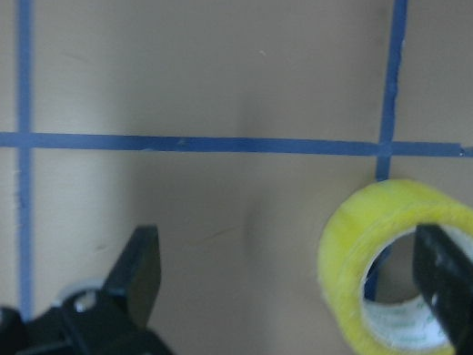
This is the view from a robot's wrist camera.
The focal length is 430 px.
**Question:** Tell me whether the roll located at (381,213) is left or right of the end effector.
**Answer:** right

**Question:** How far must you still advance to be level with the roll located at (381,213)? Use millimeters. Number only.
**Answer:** 95

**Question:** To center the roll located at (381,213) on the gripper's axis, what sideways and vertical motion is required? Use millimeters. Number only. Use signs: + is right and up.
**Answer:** (63, -28)

